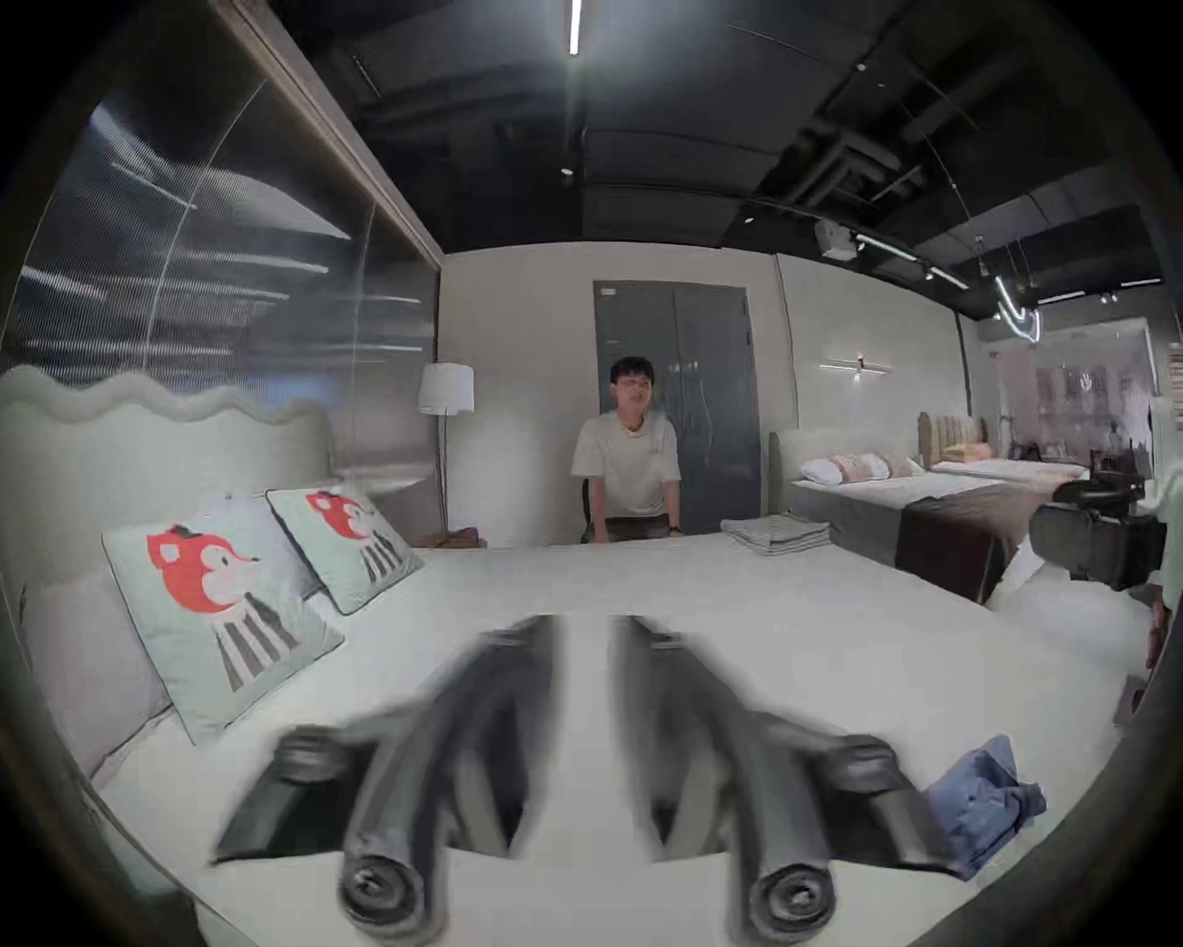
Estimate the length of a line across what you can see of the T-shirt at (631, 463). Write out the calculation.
Actual size ≈ 46.2 cm
Endpoints: (572, 463), (678, 463)
Size in the image = 678 - 572 = 106 px
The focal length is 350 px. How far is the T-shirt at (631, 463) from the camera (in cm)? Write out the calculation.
Depth = focal length * actual size / size in the image = 350 * 46.2 / 106 = 152.5 cm
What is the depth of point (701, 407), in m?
2.868
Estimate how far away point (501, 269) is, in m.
2.679
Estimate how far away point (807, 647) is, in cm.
50.0
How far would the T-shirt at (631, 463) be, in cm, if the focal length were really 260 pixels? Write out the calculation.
Depth = focal length * actual size / size in the image = 260 * 46.2 / 106 = 113.3 cm
